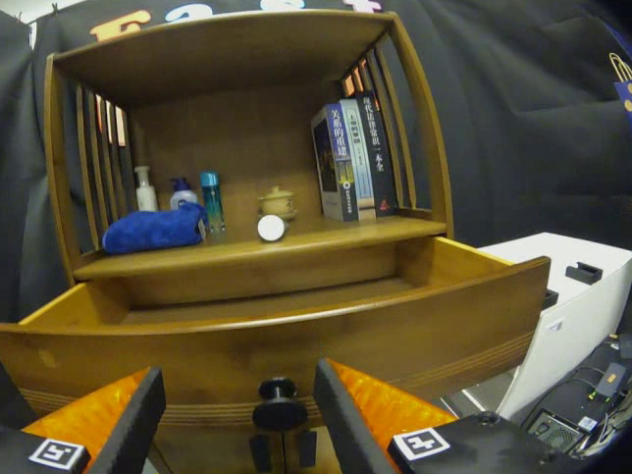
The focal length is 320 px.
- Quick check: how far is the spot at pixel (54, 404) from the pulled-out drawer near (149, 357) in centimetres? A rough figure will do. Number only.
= 15
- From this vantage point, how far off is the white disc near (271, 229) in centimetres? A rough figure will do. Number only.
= 45
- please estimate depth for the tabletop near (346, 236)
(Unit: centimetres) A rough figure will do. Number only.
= 45
